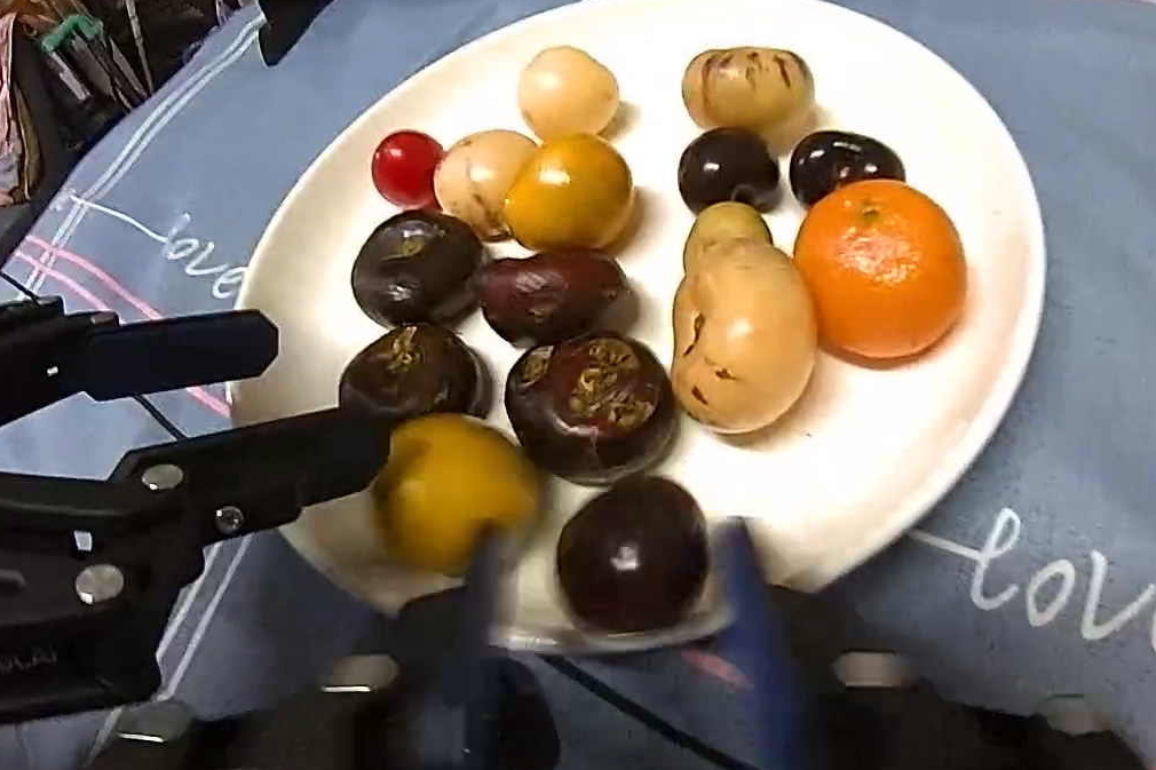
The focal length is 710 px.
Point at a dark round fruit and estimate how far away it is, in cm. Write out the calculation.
Pixel: (725, 163)
Endpoints: (678, 171), (777, 168)
Apparent size = √((777 - 678)² + (171 - 168)²) = 99 px
Real size ≈ 3.1 cm
Depth = focal length · real size / apparent size = 710 · 3.1 / 99 = 22.2 cm
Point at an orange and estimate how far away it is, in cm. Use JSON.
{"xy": [877, 251], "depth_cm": 15.9}
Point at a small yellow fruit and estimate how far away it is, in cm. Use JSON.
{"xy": [451, 478], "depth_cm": 14.8}
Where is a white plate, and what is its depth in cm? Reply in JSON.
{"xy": [870, 446], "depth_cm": 16.3}
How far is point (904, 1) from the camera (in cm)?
27.0
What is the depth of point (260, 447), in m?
0.115
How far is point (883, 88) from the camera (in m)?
0.217
